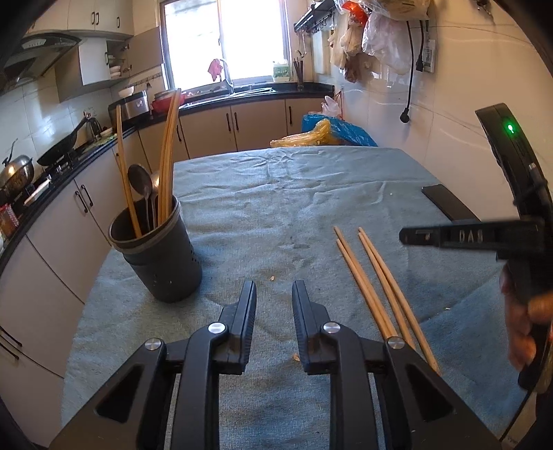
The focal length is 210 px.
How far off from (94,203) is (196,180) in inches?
33.25

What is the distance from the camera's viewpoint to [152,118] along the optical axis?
1185 millimetres

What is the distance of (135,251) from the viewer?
15.8 cm

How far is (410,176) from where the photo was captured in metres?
0.409

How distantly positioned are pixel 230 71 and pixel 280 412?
215.9 centimetres

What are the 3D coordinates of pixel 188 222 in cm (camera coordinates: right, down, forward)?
(-14.1, -1.5, 32.5)

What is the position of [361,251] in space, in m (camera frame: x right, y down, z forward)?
(0.113, 0.025, 0.261)

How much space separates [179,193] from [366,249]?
35.7 centimetres

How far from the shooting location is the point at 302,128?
0.942 m

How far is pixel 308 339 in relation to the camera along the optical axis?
76 millimetres

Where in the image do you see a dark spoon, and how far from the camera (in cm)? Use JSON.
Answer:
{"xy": [141, 180], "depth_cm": 19.1}

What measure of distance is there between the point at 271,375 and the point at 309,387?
36 millimetres

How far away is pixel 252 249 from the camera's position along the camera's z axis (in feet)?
0.903

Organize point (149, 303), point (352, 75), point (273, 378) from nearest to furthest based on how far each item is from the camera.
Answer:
point (273, 378)
point (149, 303)
point (352, 75)

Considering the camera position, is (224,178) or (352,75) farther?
(352,75)

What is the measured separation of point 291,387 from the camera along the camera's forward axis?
148mm

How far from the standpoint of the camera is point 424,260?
23.7cm

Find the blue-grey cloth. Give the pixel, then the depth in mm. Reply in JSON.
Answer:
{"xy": [277, 194], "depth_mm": 369}

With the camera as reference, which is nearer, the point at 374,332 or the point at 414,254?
the point at 374,332
